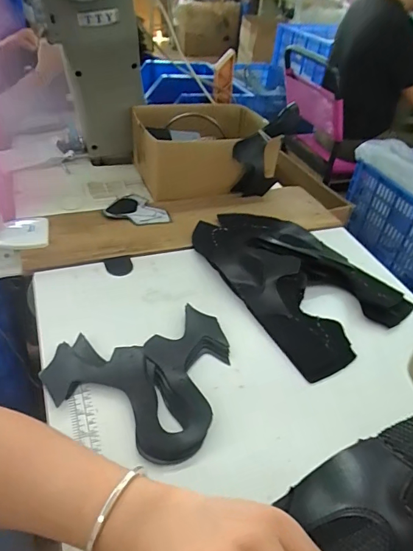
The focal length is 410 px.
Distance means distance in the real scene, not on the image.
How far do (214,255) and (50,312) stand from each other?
265 mm

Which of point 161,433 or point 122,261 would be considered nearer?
point 161,433

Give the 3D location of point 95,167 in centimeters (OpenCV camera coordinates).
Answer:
(-25.2, -24.6, 94.0)

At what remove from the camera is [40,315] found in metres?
0.540

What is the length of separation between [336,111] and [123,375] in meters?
1.442

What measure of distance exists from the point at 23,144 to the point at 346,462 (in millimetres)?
1015

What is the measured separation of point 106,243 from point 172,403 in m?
0.329

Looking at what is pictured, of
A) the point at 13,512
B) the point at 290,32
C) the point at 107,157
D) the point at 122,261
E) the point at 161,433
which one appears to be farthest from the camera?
the point at 290,32

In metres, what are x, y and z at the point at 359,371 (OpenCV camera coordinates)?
(0.193, 0.121, 0.520)

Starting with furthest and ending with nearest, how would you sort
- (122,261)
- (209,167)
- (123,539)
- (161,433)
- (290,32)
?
(290,32)
(209,167)
(122,261)
(161,433)
(123,539)

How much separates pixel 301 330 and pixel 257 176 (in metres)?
0.395

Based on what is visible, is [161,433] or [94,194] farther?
[94,194]

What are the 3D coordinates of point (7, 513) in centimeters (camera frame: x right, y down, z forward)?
(-14.3, 17.1, 29.6)

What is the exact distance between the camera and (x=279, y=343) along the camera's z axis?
54.6cm

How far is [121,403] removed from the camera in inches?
17.81

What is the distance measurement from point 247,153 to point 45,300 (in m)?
0.470

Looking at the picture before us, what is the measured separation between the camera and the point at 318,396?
487mm

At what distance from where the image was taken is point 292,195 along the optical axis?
0.861 m

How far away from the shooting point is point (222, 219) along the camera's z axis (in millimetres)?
755

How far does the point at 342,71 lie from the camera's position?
1.678 metres

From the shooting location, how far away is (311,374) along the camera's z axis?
20.18 inches

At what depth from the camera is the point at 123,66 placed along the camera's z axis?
862 millimetres

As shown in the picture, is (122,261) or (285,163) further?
(285,163)
